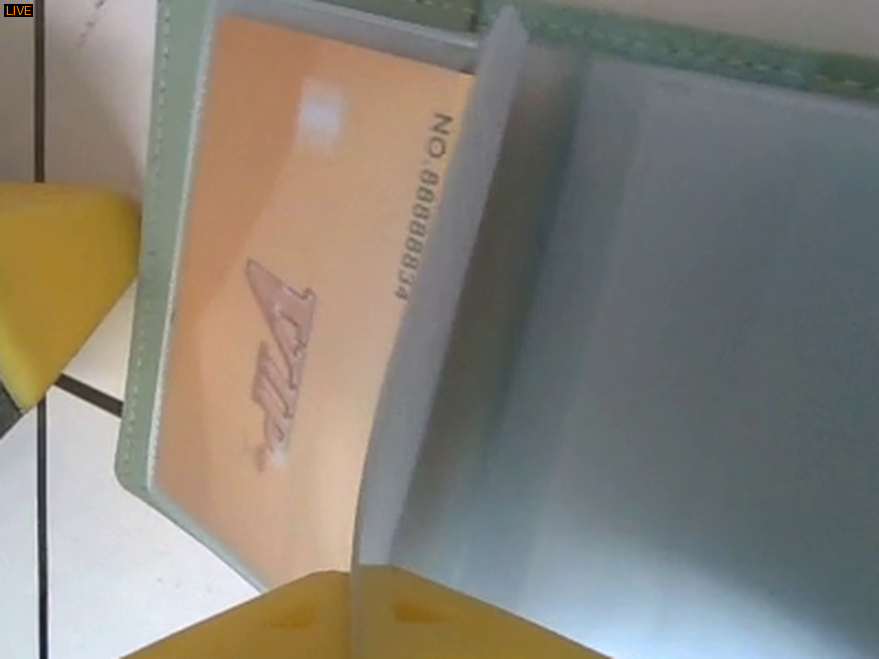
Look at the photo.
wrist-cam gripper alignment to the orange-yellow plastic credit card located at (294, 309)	0.8 centimeters left, then 1.3 centimeters up
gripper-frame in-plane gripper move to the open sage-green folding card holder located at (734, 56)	4.3 centimeters right, then 5.3 centimeters up
